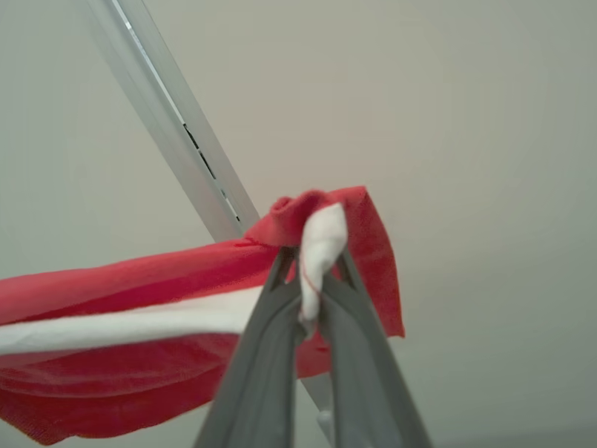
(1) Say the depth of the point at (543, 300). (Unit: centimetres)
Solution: About 41.6 centimetres
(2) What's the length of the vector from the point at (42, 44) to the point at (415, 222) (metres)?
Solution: About 0.503 metres
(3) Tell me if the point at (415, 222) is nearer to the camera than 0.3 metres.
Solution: No
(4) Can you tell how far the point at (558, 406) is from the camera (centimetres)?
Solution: About 46.4 centimetres
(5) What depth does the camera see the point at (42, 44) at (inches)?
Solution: About 17.2 inches
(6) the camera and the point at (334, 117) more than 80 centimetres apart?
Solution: No
